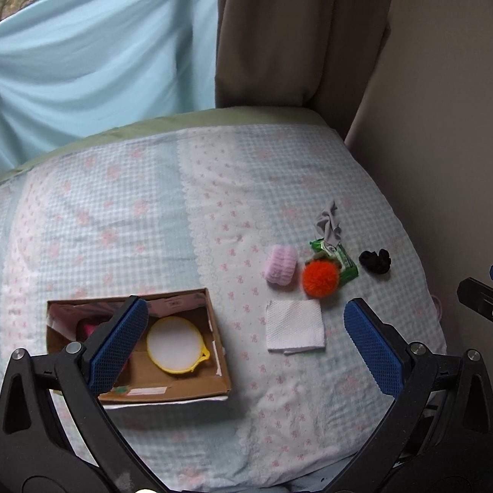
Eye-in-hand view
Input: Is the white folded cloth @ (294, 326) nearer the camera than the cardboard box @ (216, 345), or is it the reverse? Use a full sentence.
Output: Comparing the white folded cloth @ (294, 326) and the cardboard box @ (216, 345), the smaller distance from the camera belongs to the cardboard box.
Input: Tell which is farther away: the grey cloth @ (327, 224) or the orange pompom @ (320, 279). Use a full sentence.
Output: Checking the grey cloth @ (327, 224) against the orange pompom @ (320, 279), the farther from the camera turns out to be the grey cloth.
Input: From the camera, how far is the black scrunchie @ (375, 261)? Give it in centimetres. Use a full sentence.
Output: Relative to the camera, the black scrunchie @ (375, 261) sits at a depth of 46.8 cm.
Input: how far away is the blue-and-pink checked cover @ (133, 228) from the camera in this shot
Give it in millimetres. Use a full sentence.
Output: The blue-and-pink checked cover @ (133, 228) has a depth from the camera of 500 mm.
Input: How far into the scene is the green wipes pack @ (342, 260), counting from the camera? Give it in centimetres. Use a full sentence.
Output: The camera sees the green wipes pack @ (342, 260) at a depth of 46.8 cm.
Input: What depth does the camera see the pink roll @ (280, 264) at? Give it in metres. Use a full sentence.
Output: Seen from the camera, the pink roll @ (280, 264) lies at a depth of 0.444 m.
